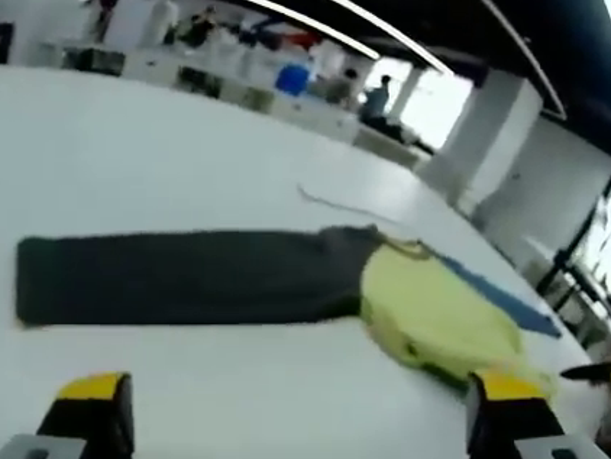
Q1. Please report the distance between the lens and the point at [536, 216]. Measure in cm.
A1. 362.7 centimeters

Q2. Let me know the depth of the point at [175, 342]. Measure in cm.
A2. 18.1 centimeters

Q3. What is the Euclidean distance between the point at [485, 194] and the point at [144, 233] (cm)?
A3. 468.7 centimeters

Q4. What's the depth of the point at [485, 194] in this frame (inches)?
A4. 156.2 inches

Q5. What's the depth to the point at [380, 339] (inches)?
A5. 10.7 inches

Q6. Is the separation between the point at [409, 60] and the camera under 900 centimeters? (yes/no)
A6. yes

